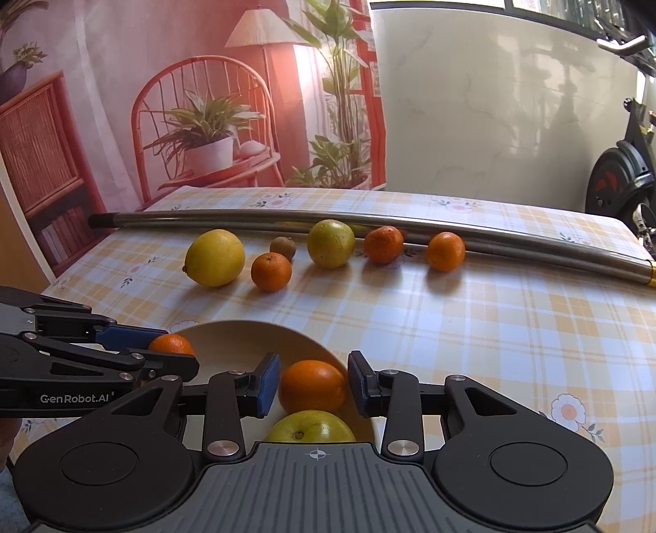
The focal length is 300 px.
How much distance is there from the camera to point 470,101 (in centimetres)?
98.4

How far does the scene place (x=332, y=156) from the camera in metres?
1.001

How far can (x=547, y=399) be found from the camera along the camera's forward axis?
0.152m

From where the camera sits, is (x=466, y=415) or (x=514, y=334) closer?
(x=466, y=415)

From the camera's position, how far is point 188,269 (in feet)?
0.905

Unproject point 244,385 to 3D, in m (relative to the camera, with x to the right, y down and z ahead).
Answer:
(-0.025, 0.035, 0.103)

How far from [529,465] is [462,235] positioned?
273 mm

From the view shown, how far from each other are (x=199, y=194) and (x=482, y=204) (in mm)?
509

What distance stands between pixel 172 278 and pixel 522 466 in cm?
35.7

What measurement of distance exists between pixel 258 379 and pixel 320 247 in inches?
7.42

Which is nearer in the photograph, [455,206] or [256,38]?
[455,206]

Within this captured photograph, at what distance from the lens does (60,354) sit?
0.108m

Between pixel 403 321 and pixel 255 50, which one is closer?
pixel 403 321

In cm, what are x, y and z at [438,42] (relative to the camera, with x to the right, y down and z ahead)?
(50.9, -99.7, 86.8)

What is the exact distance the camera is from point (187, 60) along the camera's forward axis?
568 millimetres

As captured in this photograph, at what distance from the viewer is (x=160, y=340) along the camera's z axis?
0.612 ft

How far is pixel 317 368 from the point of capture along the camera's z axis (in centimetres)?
13.3
